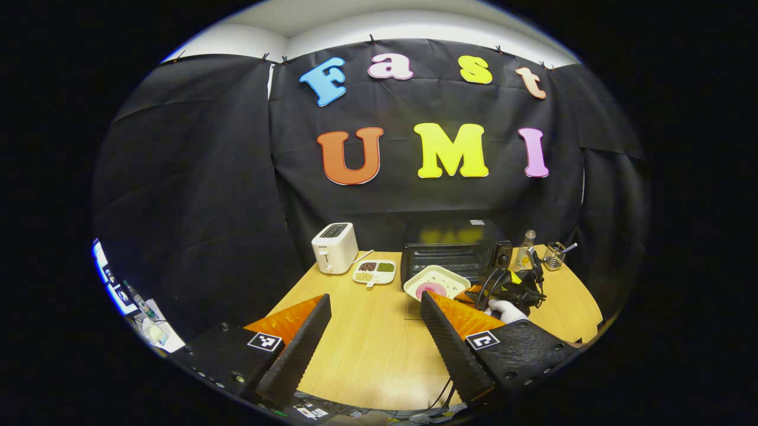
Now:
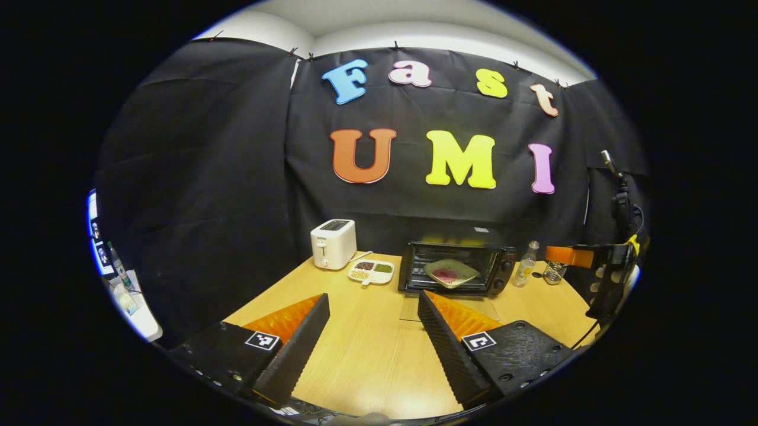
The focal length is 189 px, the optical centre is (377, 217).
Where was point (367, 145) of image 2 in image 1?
[355, 145]
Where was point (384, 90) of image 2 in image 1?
[365, 86]
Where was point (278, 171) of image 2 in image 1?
[270, 181]
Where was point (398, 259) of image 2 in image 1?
[399, 256]
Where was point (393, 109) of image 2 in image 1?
[377, 106]
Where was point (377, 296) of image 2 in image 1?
[382, 296]
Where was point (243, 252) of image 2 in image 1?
[250, 265]
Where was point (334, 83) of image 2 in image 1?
[313, 85]
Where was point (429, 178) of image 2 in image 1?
[421, 173]
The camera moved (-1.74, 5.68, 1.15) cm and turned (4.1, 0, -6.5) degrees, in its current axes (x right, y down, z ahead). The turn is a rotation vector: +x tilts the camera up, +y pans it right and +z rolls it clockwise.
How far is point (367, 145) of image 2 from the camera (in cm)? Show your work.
Same point in image 1: (355, 145)
Lens distortion: too large to triangulate
Estimated depth ~ 84.1 cm
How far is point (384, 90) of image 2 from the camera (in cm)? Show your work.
Same point in image 1: (365, 86)
Lens distortion: too large to triangulate
Estimated depth ~ 77.0 cm
